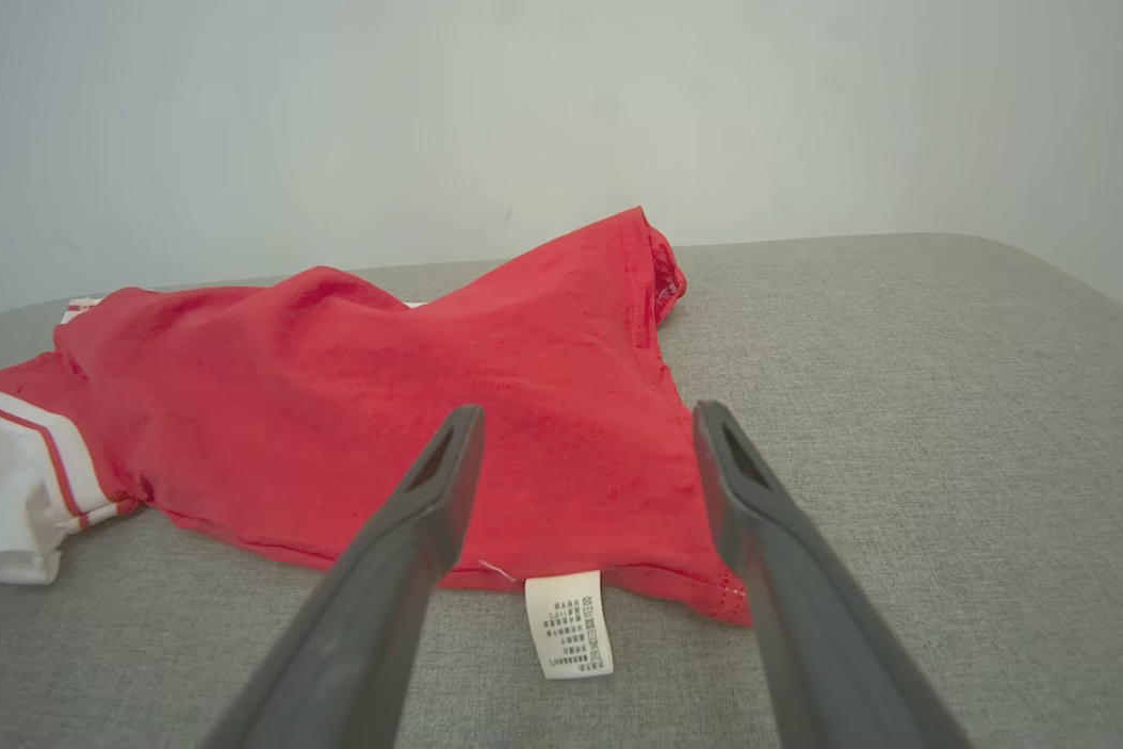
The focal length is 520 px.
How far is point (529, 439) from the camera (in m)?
0.205
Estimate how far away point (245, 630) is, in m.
0.183
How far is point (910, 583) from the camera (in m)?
0.180
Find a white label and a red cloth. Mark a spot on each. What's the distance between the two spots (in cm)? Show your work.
White label: pixel (560, 596), depth ~ 16.9 cm
Red cloth: pixel (258, 401), depth ~ 22.9 cm
Gap across the image ~ 15.6 cm
Depth gap = 22.9 - 16.9 = 6.0 cm
Distance = sqrt(gap across the image**2 + depth gap**2) = sqrt(15.6**2 + 6.0**2) = 16.7 cm
